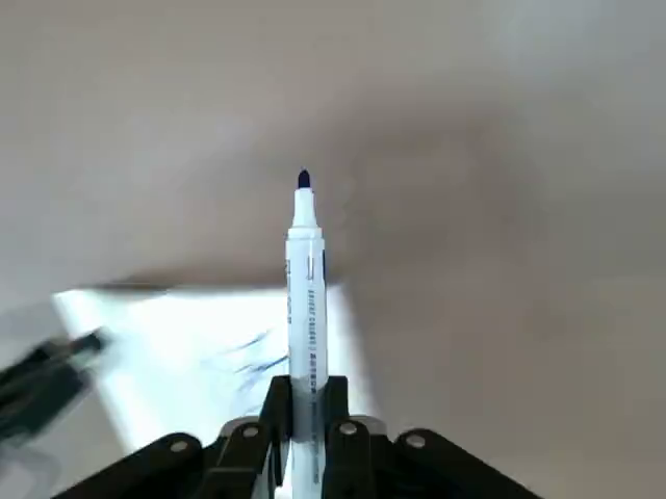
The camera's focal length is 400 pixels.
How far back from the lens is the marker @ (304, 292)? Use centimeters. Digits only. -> 13.9
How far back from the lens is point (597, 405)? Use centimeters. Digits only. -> 25.0
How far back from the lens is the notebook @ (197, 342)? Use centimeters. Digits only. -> 34.8
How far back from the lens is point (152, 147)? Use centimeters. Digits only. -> 28.8
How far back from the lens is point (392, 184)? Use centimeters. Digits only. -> 23.7
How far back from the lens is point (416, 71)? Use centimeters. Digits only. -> 20.7
